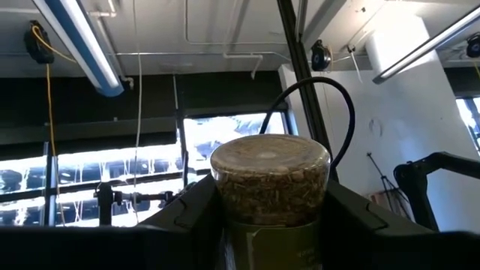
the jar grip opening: 0.04m
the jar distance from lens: 0.08m
